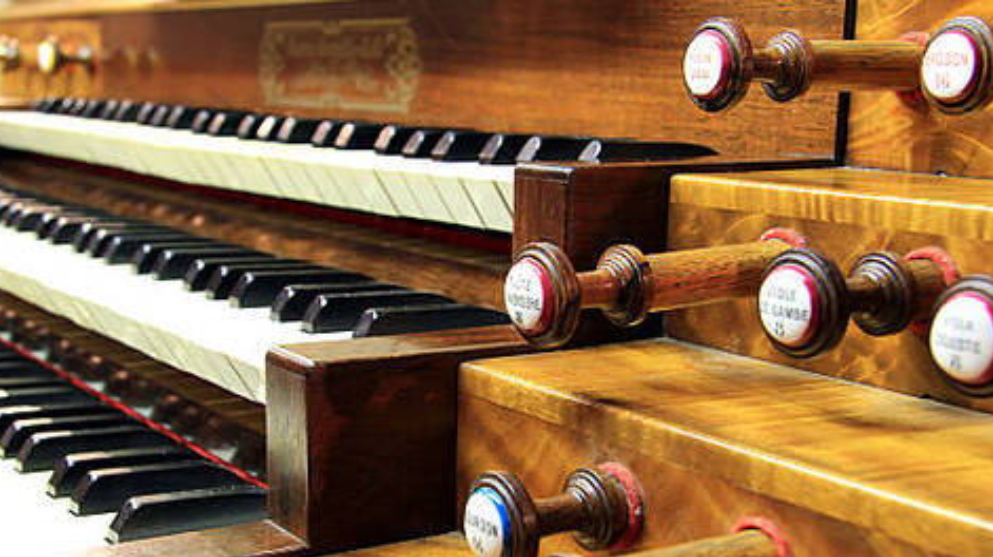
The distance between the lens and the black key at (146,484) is 33.9 inches.
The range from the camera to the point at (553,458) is 29.7 inches.
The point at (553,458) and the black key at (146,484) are 7.8 inches apart.
